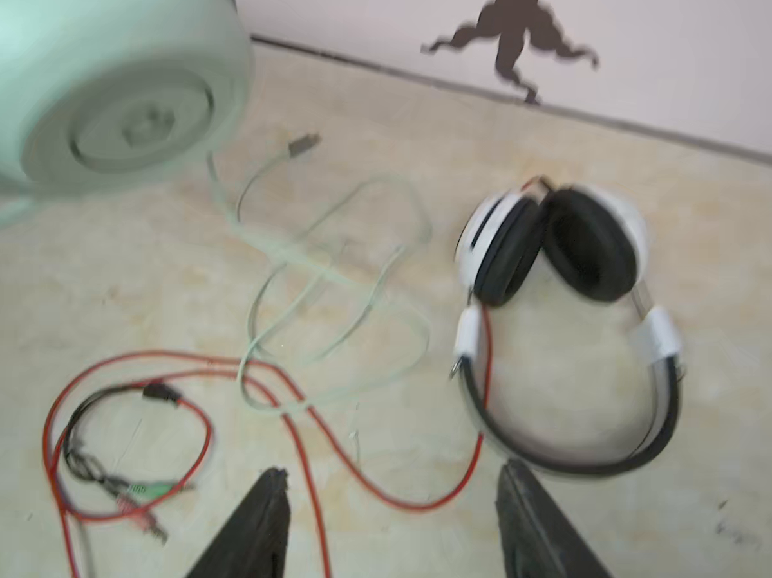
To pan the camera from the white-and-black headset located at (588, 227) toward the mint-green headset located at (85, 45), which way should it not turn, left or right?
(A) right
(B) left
A

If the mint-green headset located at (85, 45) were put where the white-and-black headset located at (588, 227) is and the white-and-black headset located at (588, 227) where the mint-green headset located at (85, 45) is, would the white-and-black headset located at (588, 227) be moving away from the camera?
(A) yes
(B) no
B

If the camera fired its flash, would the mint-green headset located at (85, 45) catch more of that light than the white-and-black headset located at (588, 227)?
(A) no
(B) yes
B

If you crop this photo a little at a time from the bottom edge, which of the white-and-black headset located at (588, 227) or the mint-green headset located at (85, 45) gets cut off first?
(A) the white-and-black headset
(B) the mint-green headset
A

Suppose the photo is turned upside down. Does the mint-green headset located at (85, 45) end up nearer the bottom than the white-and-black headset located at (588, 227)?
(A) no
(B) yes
B

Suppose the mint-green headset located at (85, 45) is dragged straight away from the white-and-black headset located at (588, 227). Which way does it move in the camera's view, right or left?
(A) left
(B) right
A

